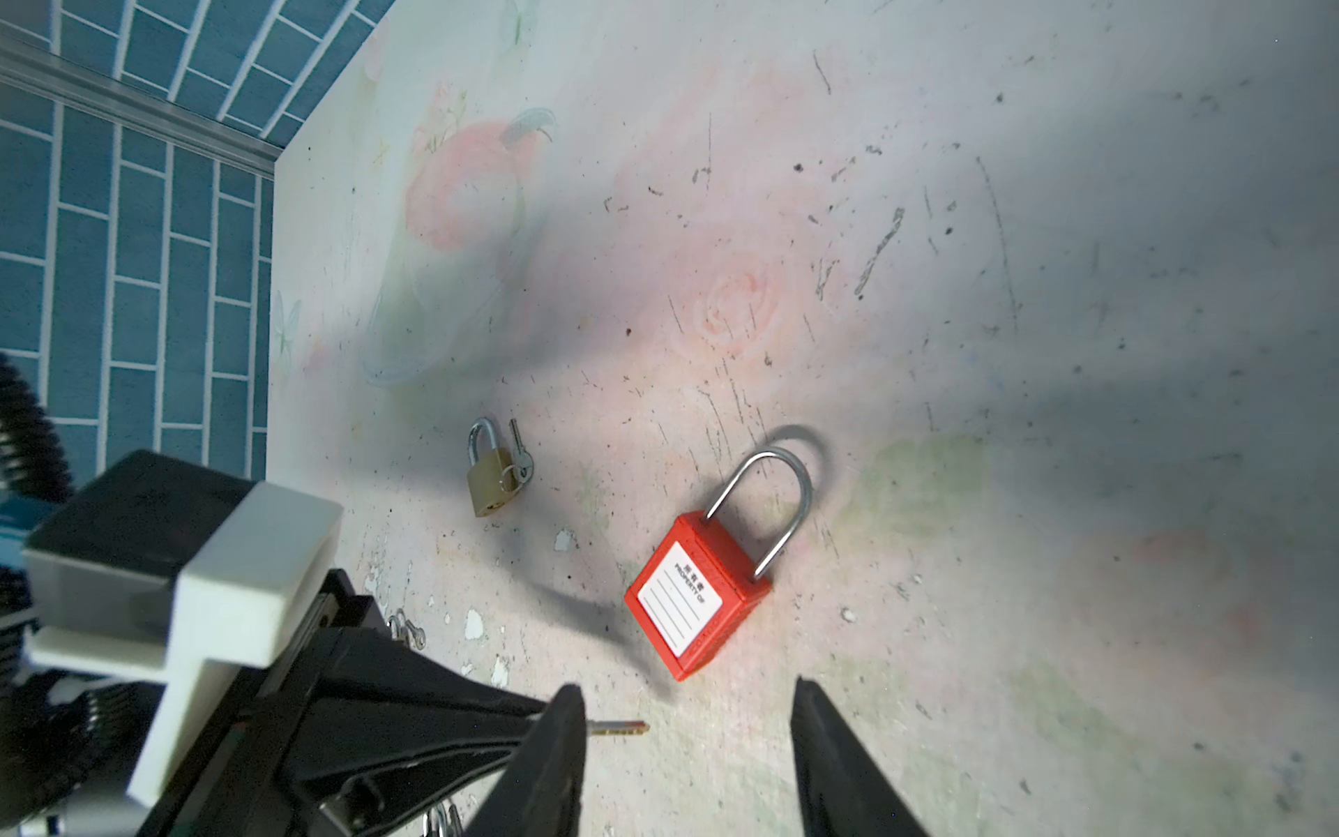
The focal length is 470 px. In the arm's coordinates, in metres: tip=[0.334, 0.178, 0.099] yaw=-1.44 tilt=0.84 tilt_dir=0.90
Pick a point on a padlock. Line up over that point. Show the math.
Padlock: at (699, 585)
Spot straight below the gripper: (829, 615)
Gap right in the picture: about -0.039 m
Gap up in the picture: about 0.008 m
Picture right, in the arm's axes = (cos(yaw), sin(yaw)) = (cos(-1.44), sin(-1.44)) = (0.130, -0.991)
Picture up, in the arm's axes = (-sin(yaw), cos(yaw)) = (0.991, 0.130)
Move = gap right * picture right + gap up * picture up = -0.039 * (0.130, -0.991) + 0.008 * (0.991, 0.130) = (0.003, 0.040) m
New position = tip + move = (0.334, 0.178) + (0.003, 0.040) = (0.337, 0.218) m
Distance to move = sqrt(0.003^2 + 0.040^2) = 0.040 m
Lined up before moving (within 0.02 m)? 0.040 >= 0.02, so no
